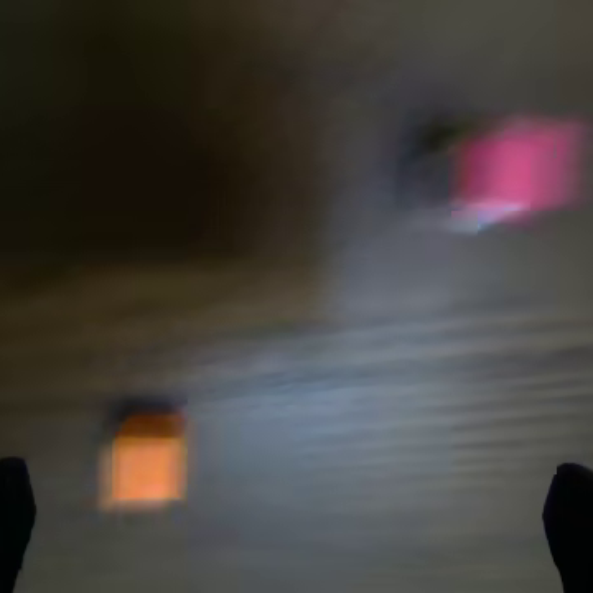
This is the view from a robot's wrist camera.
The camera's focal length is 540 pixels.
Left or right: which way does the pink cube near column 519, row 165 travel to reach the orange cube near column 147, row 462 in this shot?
left
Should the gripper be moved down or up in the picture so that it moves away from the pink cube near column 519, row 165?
down
